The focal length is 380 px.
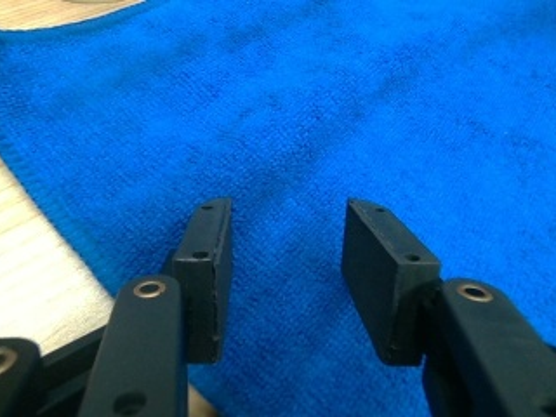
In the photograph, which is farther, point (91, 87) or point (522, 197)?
point (522, 197)

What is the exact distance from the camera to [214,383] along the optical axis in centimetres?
8.4

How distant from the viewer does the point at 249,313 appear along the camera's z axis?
9.3cm

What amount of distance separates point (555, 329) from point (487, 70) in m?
0.13

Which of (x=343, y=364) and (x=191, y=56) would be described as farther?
(x=191, y=56)

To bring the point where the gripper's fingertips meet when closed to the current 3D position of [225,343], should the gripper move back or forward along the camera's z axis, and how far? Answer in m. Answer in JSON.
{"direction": "back", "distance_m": 0.025}

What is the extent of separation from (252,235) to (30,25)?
12.7 centimetres

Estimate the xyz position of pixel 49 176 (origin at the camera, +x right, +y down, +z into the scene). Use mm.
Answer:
(-68, -10, 107)

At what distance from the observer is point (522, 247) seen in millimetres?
136

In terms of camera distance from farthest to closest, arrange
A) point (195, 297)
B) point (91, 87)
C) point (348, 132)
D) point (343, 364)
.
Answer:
point (348, 132) → point (91, 87) → point (343, 364) → point (195, 297)

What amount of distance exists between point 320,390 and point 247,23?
0.15m

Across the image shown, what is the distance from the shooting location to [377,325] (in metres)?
0.08

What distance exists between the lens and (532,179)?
164mm

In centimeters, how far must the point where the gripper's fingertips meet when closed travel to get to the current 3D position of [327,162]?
3.3

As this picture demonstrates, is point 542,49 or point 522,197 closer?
point 522,197

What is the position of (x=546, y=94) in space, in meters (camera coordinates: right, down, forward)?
(0.133, -0.057, 0.195)

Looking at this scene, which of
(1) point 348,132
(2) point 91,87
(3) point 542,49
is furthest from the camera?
(3) point 542,49

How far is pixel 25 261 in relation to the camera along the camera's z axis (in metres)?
0.10

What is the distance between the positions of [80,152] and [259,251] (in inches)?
2.24

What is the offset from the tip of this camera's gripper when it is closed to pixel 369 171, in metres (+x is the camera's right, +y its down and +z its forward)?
(0.031, -0.021, 0.024)

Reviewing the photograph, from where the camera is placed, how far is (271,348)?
0.297 ft

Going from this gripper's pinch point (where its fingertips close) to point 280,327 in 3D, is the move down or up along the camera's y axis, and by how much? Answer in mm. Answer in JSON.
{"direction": "down", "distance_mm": 22}

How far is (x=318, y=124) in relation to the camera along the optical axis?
14.0 centimetres

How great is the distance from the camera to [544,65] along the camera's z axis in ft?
0.68

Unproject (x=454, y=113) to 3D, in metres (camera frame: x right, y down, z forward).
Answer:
(0.078, -0.042, 0.173)

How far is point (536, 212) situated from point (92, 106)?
164 mm

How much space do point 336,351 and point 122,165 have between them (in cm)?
7.5
